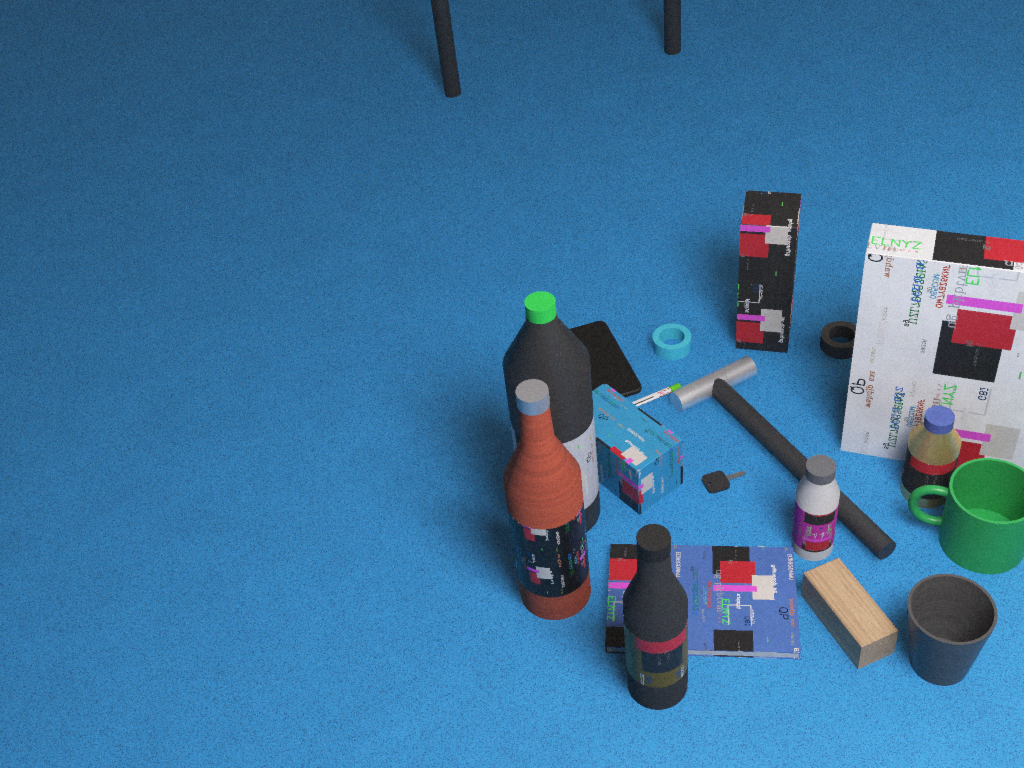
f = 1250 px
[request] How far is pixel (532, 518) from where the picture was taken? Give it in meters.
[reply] around 1.20 m
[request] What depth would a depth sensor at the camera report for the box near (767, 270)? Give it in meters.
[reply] around 1.48 m
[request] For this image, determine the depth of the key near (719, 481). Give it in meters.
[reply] around 1.42 m
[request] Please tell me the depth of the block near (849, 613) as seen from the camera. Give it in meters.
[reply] around 1.23 m
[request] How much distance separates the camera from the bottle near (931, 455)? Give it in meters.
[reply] around 1.31 m
